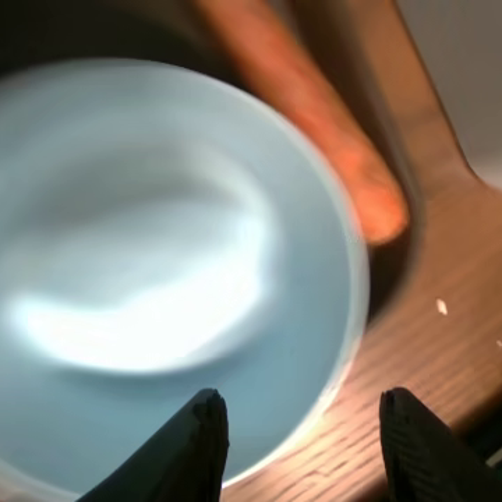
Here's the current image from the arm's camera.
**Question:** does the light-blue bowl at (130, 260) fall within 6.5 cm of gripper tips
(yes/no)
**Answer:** no

